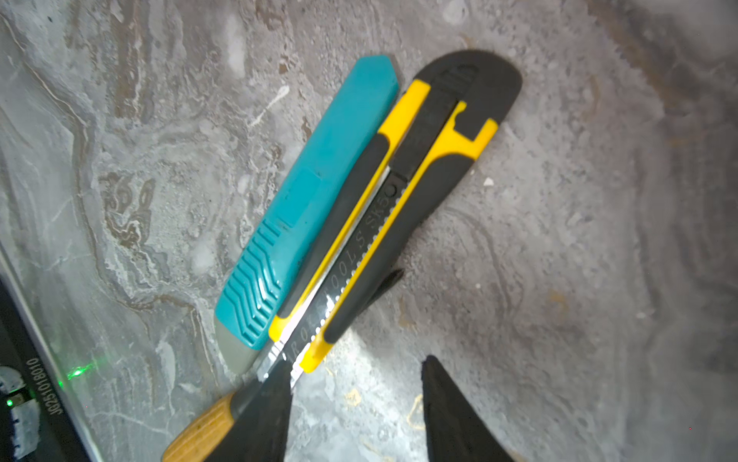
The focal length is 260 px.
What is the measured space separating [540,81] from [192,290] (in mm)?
202

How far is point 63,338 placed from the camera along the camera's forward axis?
189mm

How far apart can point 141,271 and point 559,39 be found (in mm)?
247

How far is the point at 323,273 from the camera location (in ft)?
0.375

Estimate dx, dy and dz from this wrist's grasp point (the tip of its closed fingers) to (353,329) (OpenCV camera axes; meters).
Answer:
(0.002, -0.002, 0.034)

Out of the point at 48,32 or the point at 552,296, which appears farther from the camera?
the point at 48,32

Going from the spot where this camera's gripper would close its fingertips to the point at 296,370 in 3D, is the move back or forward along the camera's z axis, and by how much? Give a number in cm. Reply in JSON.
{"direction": "forward", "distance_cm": 2.2}

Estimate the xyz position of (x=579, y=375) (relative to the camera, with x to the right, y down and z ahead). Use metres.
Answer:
(0.092, 0.056, 0.103)

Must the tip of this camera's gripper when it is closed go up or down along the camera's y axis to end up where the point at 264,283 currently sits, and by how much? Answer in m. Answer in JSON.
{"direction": "up", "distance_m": 0.025}

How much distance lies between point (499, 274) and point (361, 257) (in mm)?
60

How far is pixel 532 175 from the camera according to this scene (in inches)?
4.17

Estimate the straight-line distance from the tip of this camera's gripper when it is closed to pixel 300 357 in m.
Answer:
0.030

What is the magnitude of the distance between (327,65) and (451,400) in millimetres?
140

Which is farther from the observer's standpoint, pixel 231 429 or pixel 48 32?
pixel 48 32

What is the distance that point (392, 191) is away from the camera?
106 millimetres

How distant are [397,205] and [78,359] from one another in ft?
0.817

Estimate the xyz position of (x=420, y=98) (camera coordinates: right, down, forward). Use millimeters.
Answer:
(28, -48, 102)

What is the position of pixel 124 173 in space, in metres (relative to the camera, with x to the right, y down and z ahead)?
(-0.148, -0.032, 0.168)

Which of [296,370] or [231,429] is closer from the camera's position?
[231,429]

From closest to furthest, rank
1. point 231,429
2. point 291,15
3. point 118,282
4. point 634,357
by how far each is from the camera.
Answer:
1. point 231,429
2. point 634,357
3. point 291,15
4. point 118,282

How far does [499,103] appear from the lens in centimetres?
9.5

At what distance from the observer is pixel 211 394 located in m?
0.154

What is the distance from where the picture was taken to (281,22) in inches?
5.32

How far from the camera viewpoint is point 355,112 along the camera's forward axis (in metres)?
0.116

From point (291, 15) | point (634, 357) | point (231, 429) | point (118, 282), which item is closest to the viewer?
point (231, 429)

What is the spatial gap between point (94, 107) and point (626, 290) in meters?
0.306

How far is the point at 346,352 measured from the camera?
0.130 metres
